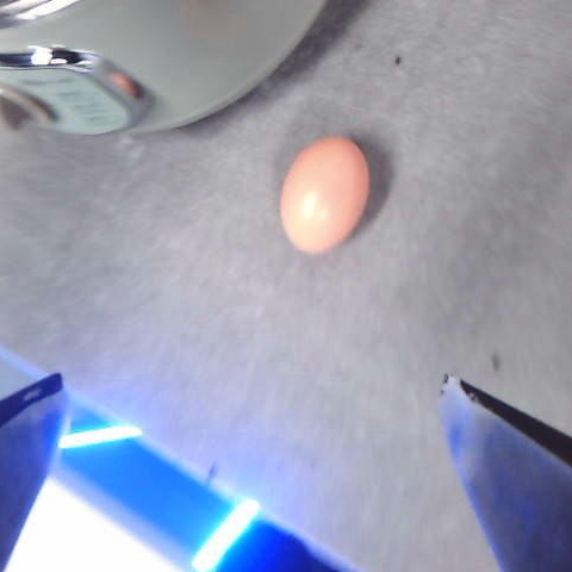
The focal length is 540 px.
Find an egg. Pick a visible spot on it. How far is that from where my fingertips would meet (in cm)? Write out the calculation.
Where the fingertips would meet: pixel (255, 387), depth ~ 13.4 cm
Egg: pixel (324, 193), depth ~ 26.4 cm
Forward = object depth - fingertip depth = 26.4 - 13.4 = 13.0 cm
Right of the fingertips ~ 3.4 cm
Down from the fingertips ~ -7.0 cm
Distance = sqrt(forward**2 + right**2 + down**2) = sqrt(13.0**2 + 3.4**2 + (-7.0)**2) = 15.2 cm
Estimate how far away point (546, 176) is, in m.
0.270
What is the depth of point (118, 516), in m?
0.319
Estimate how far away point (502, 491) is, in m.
0.090
